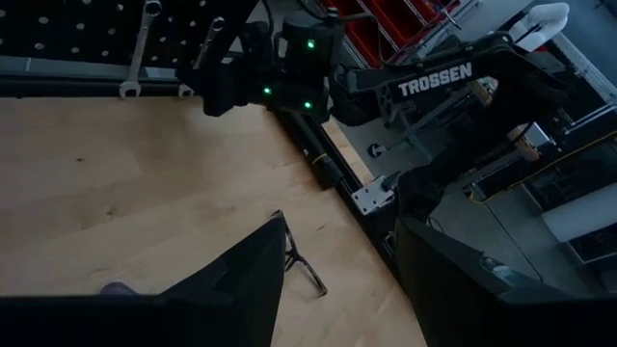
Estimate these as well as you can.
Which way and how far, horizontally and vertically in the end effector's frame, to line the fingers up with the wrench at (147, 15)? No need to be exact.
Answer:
0.20 m left / 0.11 m up.
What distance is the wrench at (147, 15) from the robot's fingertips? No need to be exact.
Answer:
0.39 m.
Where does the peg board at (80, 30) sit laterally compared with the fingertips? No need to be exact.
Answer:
0.26 m left.
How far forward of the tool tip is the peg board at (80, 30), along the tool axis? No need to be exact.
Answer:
0.28 m.
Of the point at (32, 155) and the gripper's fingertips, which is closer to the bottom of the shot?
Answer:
The gripper's fingertips.
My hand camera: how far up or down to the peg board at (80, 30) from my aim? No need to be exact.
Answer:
0.09 m up.
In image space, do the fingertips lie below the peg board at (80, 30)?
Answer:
Yes.
